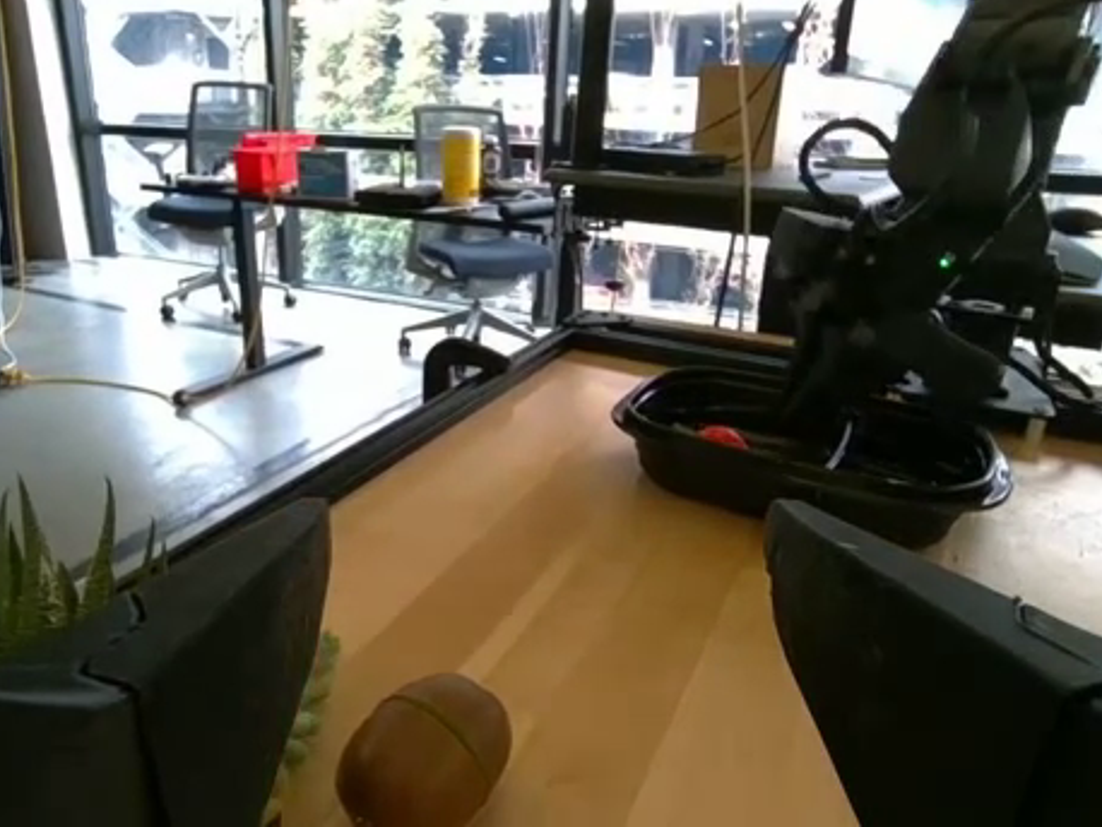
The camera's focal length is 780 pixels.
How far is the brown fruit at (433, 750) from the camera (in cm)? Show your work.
Physical size ~ 5.7 cm
Opposite edges: (345, 750), (508, 750)
Size in the image = 508 - 345 = 163 px
Distance from the camera = focal length * physical size / size in the image = 780 * 5.7 / 163 = 27.3 cm
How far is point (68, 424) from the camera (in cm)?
240.7
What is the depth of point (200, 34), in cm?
361.4
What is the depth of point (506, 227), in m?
2.185
